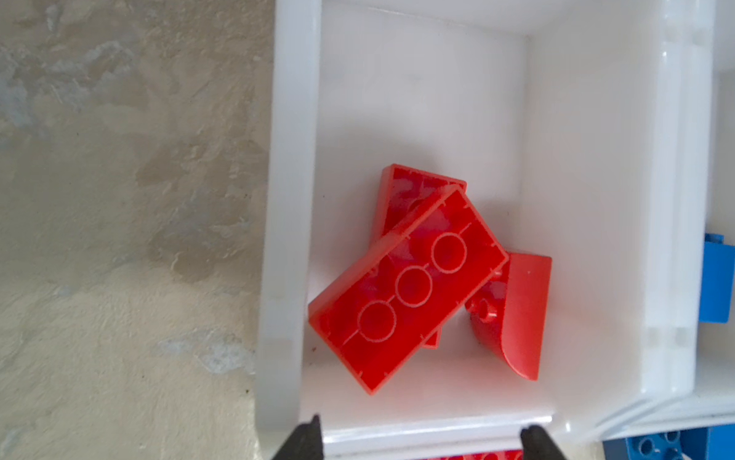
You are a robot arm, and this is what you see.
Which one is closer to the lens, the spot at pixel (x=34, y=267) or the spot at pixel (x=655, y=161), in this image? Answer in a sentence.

Of the spot at pixel (x=34, y=267) and the spot at pixel (x=655, y=161), nearest the camera position is the spot at pixel (x=655, y=161).

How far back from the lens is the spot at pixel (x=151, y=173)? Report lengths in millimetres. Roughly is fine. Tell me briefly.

The depth of the spot at pixel (x=151, y=173) is 173 mm.

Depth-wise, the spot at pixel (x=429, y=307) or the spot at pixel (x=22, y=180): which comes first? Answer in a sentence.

Comparing the spot at pixel (x=429, y=307) and the spot at pixel (x=22, y=180), the smaller distance from the camera belongs to the spot at pixel (x=429, y=307).

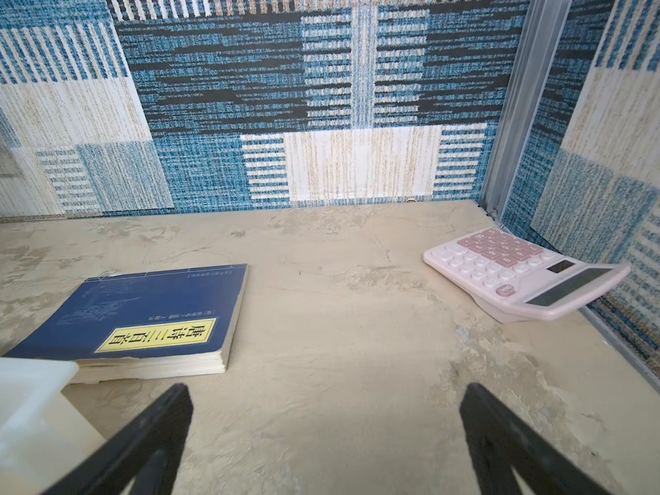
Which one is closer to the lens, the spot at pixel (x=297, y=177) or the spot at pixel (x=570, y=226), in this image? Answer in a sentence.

Of the spot at pixel (x=297, y=177) and the spot at pixel (x=570, y=226), nearest the camera position is the spot at pixel (x=570, y=226).

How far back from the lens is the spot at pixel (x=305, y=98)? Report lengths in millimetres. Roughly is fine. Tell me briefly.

The depth of the spot at pixel (x=305, y=98) is 415 mm.

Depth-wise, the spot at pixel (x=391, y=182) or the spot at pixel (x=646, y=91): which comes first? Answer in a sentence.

Comparing the spot at pixel (x=391, y=182) and the spot at pixel (x=646, y=91), the smaller distance from the camera belongs to the spot at pixel (x=646, y=91).

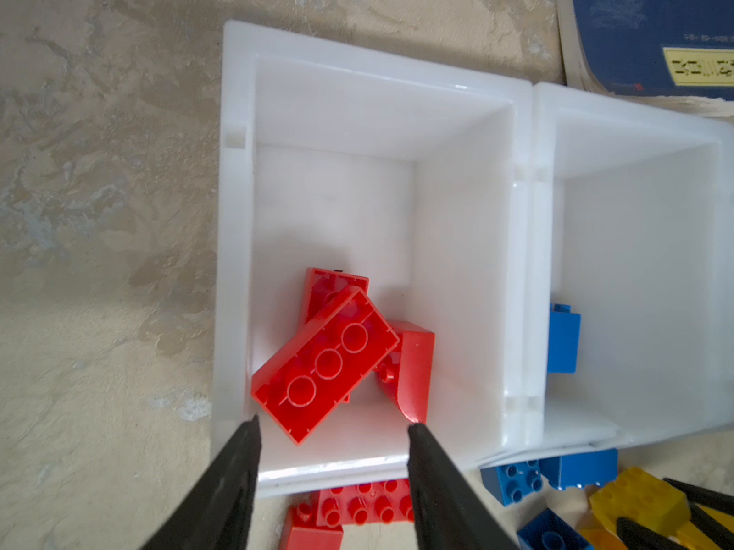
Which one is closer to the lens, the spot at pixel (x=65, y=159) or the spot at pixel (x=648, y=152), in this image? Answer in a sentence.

Of the spot at pixel (x=65, y=159) and the spot at pixel (x=648, y=152), nearest the camera position is the spot at pixel (x=65, y=159).

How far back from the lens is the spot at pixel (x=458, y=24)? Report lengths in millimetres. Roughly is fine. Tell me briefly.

The depth of the spot at pixel (x=458, y=24) is 212 mm.

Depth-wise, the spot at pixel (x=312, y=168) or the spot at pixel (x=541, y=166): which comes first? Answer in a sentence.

Comparing the spot at pixel (x=312, y=168) and the spot at pixel (x=541, y=166), the smaller distance from the camera belongs to the spot at pixel (x=541, y=166).

